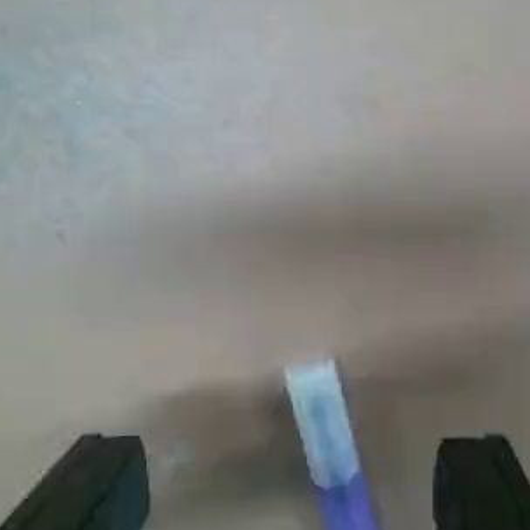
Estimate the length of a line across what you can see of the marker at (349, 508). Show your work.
Physical span ≈ 1.6 cm
Endpoints: (321, 516), (371, 503)
Span in the image = √((371 − 321)² + (516 − 503)²) = 52 px
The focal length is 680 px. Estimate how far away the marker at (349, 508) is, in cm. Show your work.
Distance from the camera = focal length × physical span / span in the image = 680 × 1.6 / 52 = 20.9 cm
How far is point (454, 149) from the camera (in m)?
0.199
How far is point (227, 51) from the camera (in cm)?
19.3
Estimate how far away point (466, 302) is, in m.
0.204
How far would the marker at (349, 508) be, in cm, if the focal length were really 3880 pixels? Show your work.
Distance from the camera = focal length × physical span / span in the image = 3880 × 1.6 / 52 = 119.4 cm
